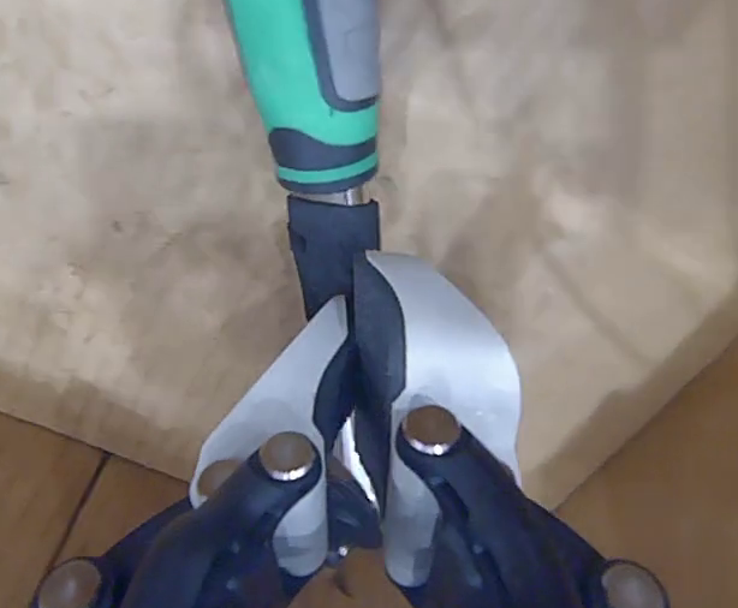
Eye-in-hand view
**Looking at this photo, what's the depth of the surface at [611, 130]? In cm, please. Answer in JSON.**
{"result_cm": 14.3}

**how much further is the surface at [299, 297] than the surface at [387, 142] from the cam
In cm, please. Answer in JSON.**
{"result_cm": 2.2}

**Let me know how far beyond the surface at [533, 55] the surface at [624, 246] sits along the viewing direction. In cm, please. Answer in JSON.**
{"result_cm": 3.0}

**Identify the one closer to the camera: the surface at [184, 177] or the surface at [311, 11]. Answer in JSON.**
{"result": "surface at [311, 11]"}

